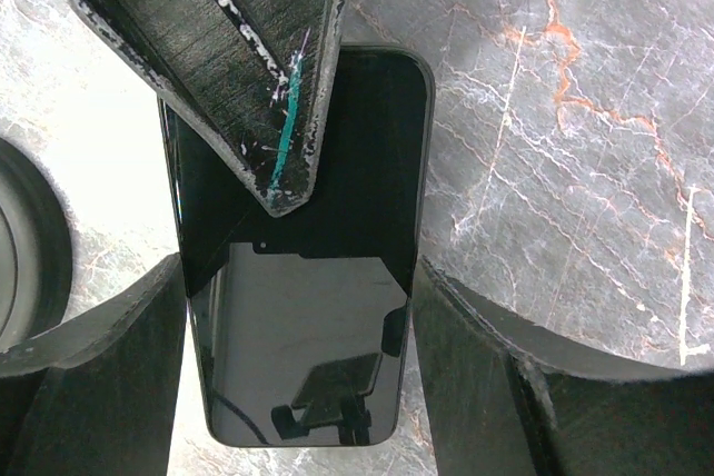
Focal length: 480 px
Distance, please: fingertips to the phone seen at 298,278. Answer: 1.0 centimeters.
